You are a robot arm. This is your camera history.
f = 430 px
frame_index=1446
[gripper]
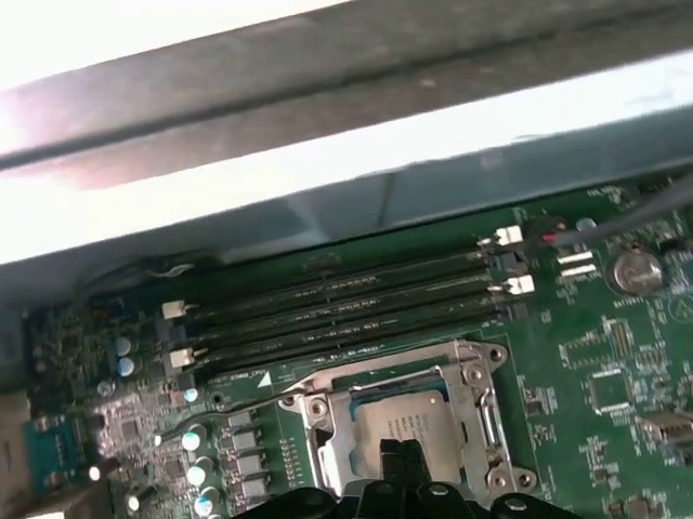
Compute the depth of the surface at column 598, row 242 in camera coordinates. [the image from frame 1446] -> 19.0 cm
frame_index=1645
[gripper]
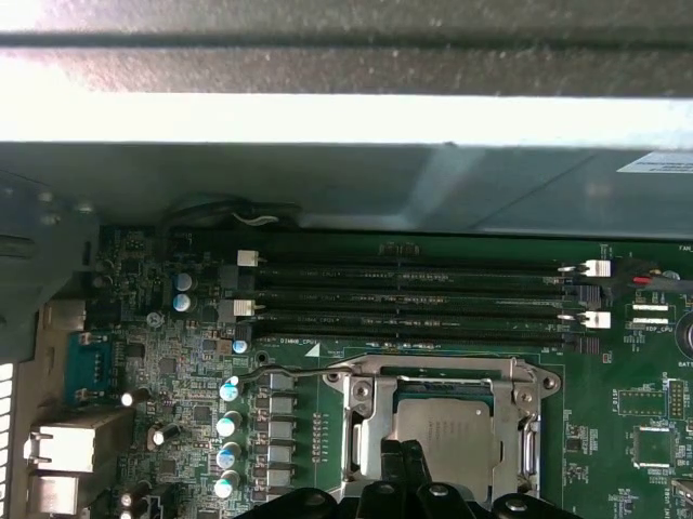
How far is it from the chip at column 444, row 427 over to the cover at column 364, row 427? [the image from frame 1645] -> 3.3 cm
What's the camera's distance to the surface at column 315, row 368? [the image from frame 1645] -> 19.0 cm
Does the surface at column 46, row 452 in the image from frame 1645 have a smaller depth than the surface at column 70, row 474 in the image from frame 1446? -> Yes
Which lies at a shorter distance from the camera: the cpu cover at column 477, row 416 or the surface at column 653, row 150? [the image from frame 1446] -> The surface at column 653, row 150
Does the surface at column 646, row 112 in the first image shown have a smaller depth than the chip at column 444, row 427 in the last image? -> Yes
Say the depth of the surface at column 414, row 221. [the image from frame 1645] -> 17.5 cm
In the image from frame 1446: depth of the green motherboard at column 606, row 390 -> 18.7 cm
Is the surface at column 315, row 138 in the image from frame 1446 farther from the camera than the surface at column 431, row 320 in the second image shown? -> No
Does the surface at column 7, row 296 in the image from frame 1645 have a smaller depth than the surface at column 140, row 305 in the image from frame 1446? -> Yes
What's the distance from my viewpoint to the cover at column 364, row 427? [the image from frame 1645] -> 18.0 cm
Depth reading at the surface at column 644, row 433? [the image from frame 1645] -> 18.3 cm
